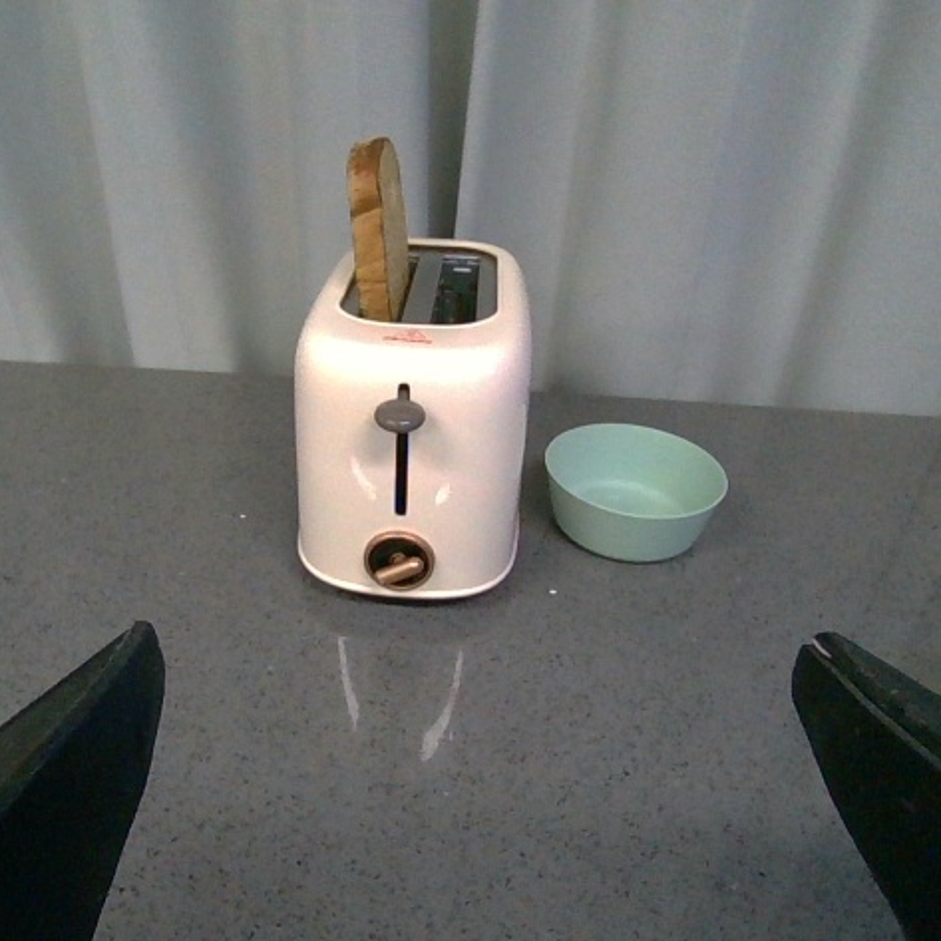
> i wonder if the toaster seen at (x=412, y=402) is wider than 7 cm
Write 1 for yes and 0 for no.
1
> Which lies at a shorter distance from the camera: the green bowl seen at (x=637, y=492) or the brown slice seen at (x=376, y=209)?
brown slice
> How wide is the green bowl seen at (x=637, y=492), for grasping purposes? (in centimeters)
11.5
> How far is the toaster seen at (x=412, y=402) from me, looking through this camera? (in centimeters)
38.3
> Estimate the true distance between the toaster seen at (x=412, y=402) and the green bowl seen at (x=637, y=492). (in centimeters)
26.9
